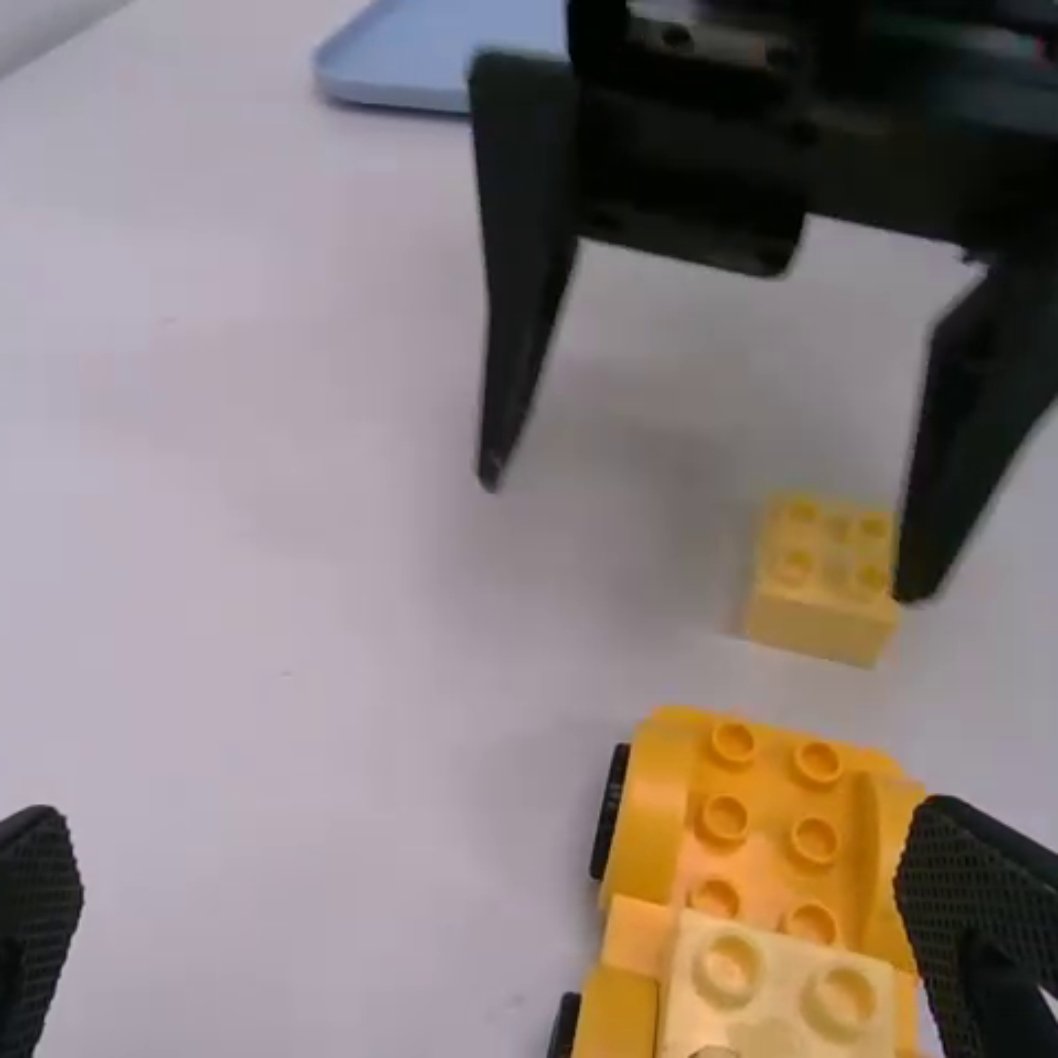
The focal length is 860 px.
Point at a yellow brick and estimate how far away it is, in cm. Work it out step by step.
Position in the image: (823, 578)
Edges: (813, 654), (843, 502)
Apparent size = sqrt((843 - 813)^2 + (654 - 502)^2) = 155 px
Real size: about 3.9 cm
Depth = focal length * real size / apparent size = 860 * 3.9 / 155 = 21.6 cm
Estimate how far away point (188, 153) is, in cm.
39.8
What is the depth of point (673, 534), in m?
0.237
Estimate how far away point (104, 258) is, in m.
0.336
